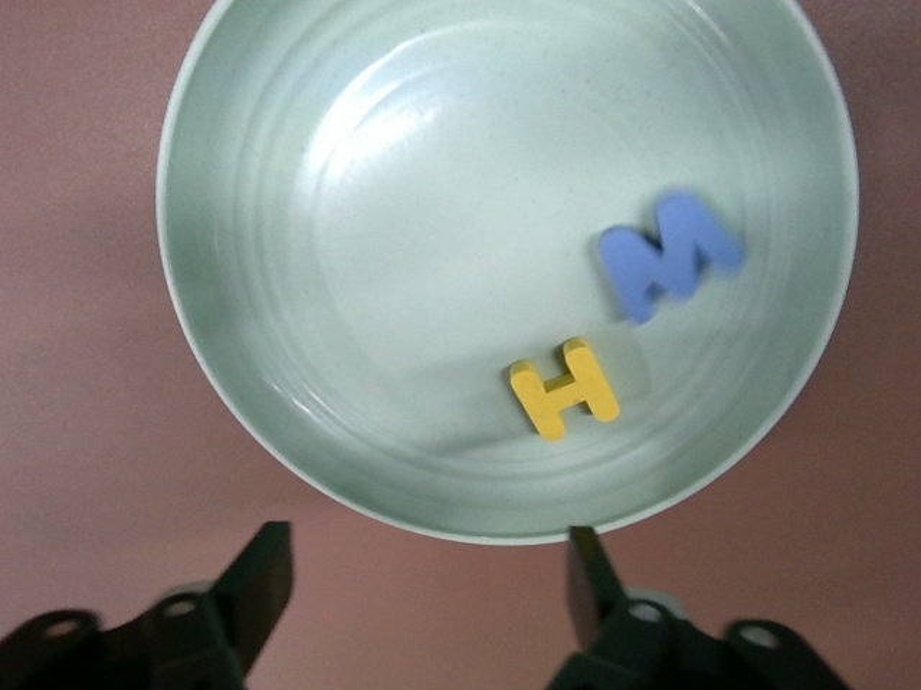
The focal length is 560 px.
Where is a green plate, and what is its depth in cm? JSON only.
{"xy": [289, 345], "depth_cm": 20.2}
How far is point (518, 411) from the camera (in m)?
0.21
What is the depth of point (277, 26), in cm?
15.2
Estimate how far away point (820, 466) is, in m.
0.21
